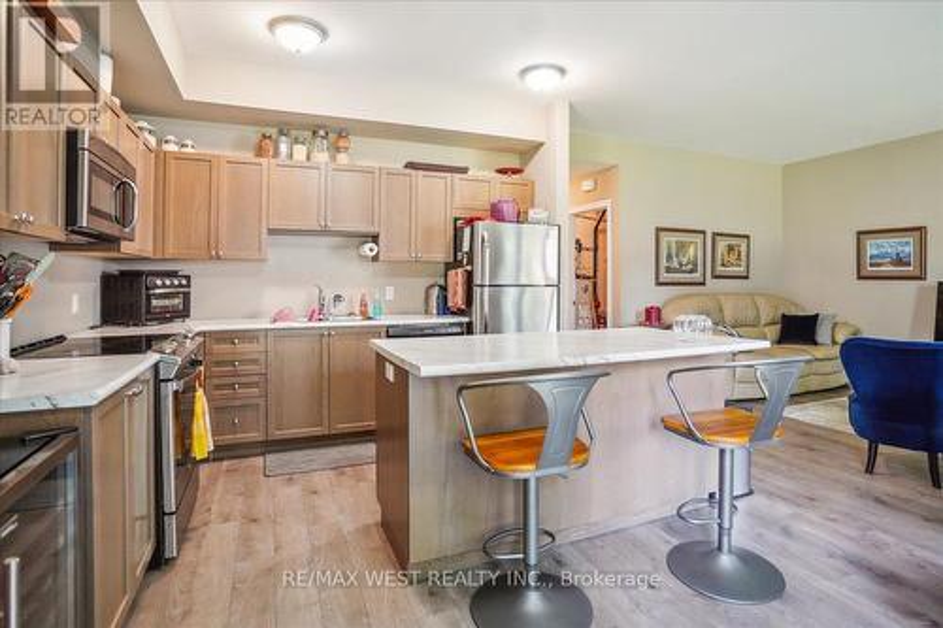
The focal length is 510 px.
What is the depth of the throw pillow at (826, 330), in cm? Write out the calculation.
Opposite edges: (828, 312), (822, 345)
Real size ≈ 38.0 cm
Apparent size = √((828 − 822)² + (345 − 312)²) = 34 px
Distance = focal length × real size ÷ apparent size = 510 × 38.0 ÷ 34 = 570.0 cm
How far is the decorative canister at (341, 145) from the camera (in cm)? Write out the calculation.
Opposite edges: (343, 129), (341, 164)
Real size ≈ 28.8 cm
Apparent size = √((343 − 341)² + (164 − 129)²) = 35 px
Distance = focal length × real size ÷ apparent size = 510 × 28.8 ÷ 35 = 419.7 cm
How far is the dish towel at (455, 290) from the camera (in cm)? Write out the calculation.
Opposite edges: (457, 267), (457, 313)
Real size ≈ 38.4 cm
Apparent size = 313 − 267 = 46 px
Distance = focal length × real size ÷ apparent size = 510 × 38.4 ÷ 46 = 425.7 cm
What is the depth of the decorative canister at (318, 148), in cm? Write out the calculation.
Opposite edges: (320, 128), (319, 163)
Real size ≈ 28.8 cm
Apparent size = √((320 − 319)² + (163 − 128)²) = 35 px
Distance = focal length × real size ÷ apparent size = 510 × 28.8 ÷ 35 = 419.7 cm
